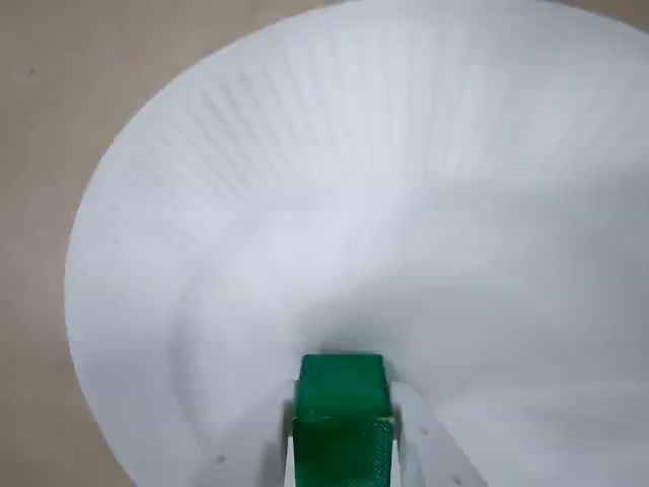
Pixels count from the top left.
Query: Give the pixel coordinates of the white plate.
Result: column 356, row 184
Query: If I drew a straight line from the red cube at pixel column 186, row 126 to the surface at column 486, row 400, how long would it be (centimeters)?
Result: No red cube visible
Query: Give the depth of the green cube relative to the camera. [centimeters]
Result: Around 6.4 cm
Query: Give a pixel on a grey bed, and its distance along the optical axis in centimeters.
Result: Not in this picture
